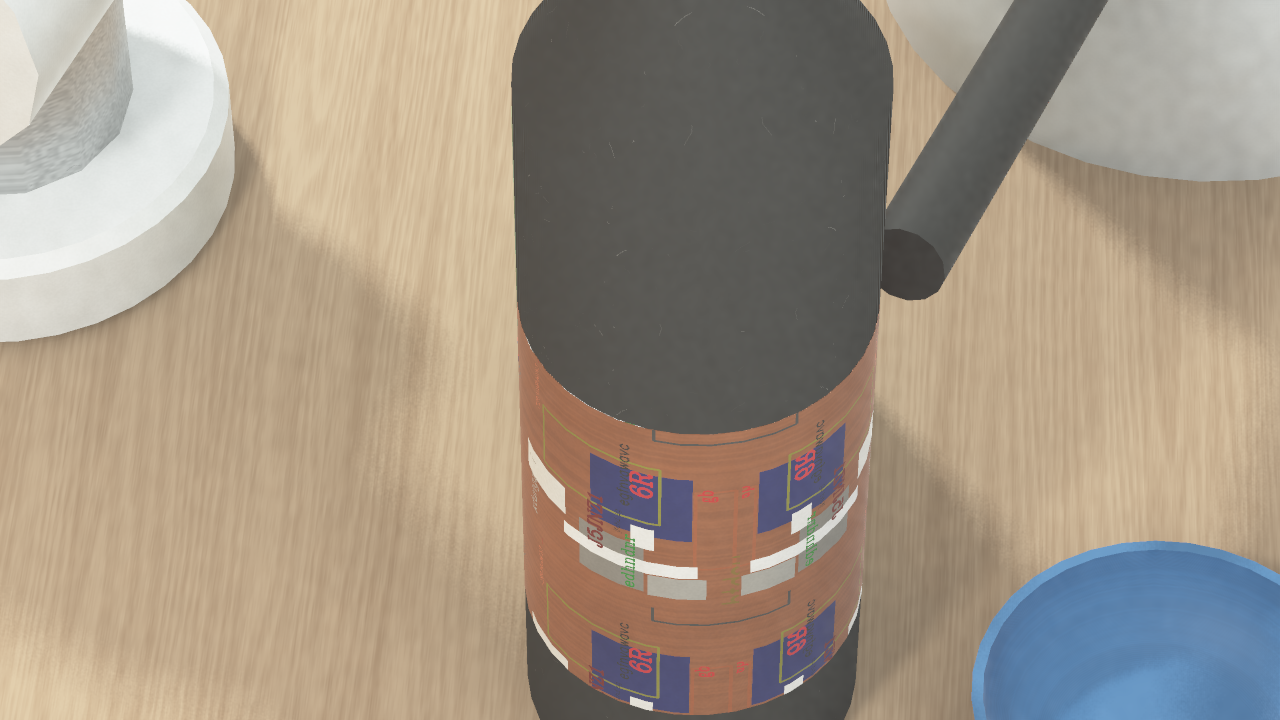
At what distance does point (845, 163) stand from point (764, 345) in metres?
0.054

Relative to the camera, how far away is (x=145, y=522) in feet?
4.263

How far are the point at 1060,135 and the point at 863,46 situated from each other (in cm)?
31.3

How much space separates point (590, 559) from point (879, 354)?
0.190 m

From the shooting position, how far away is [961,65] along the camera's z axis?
1390 millimetres

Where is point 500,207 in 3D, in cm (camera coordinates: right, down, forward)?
(-4.0, -4.4, 137.3)

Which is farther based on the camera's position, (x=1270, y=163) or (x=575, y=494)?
(x=1270, y=163)

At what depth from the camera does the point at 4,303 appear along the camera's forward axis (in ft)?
4.338

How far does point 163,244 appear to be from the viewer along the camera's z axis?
1.336 meters

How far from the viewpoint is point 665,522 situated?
1.149 metres

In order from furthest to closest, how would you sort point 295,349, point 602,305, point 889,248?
point 295,349, point 889,248, point 602,305

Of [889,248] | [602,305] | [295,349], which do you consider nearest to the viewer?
[602,305]

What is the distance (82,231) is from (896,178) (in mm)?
238

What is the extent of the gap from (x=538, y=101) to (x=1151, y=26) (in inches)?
12.12

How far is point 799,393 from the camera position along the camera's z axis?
1120 millimetres

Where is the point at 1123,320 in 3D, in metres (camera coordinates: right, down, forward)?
(0.137, -0.011, 1.346)

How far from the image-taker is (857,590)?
4.005 ft

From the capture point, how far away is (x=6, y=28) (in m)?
1.235

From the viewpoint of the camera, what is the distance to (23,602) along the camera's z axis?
1282 millimetres

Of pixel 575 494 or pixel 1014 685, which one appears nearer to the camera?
pixel 575 494

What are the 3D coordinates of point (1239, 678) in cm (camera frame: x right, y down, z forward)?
(15.9, 8.5, 126.0)

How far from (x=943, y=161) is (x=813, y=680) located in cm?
13.8
